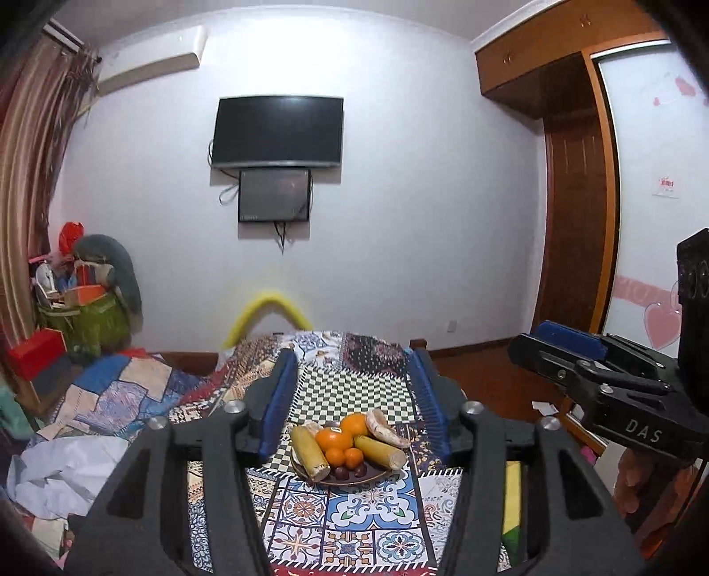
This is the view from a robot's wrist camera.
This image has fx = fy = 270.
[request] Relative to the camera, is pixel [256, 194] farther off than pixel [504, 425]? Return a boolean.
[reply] true
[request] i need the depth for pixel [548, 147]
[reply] 1.62 meters
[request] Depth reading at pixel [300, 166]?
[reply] 1.34 meters
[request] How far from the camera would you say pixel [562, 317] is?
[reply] 1.68 meters
